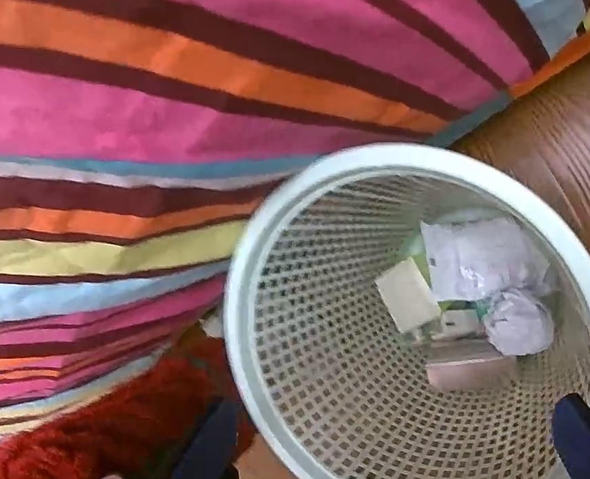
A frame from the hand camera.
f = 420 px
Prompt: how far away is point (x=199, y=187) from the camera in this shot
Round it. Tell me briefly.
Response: Point (x=199, y=187) appears at a camera distance of 19 cm.

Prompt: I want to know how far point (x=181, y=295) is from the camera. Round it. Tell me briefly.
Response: The distance from the camera to point (x=181, y=295) is 31 cm.

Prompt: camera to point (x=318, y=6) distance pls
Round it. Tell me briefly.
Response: The scene depth at point (x=318, y=6) is 12 cm.

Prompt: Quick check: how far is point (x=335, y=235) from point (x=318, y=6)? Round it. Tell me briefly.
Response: Between point (x=335, y=235) and point (x=318, y=6), the distance is 20 cm.

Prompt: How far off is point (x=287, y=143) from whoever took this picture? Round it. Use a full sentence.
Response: Relative to the camera, point (x=287, y=143) sits at a depth of 19 cm.

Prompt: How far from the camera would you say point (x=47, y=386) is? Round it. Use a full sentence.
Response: From the look of it, point (x=47, y=386) is 33 cm from the camera.

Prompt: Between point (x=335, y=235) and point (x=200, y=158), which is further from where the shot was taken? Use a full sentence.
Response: In this photo, of point (x=200, y=158) and point (x=335, y=235), the more distant one is point (x=335, y=235).

